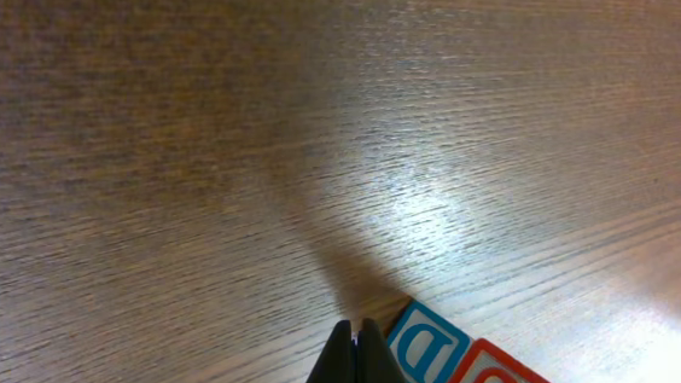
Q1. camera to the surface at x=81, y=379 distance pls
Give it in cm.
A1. 10.7 cm

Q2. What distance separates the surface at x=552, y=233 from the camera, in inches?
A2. 7.5 in

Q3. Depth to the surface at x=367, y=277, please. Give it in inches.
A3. 5.6 in

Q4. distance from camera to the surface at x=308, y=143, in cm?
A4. 11.2 cm

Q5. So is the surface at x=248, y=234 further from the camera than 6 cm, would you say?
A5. yes

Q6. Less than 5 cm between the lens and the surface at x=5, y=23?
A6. no

